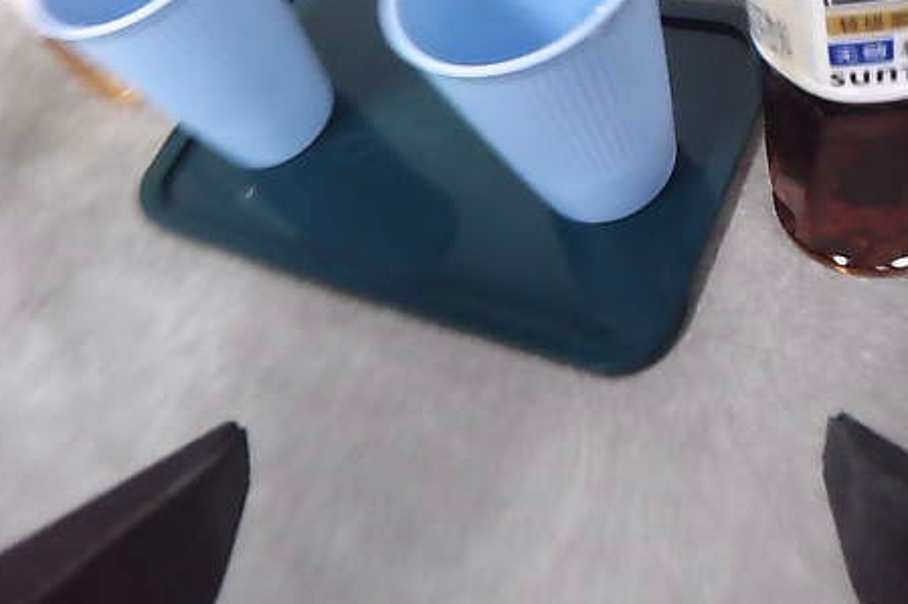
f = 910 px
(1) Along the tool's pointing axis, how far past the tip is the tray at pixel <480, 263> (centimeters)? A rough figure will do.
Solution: 22cm
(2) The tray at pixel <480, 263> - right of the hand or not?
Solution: nope
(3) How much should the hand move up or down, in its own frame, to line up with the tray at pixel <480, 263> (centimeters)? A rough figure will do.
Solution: down by 7cm
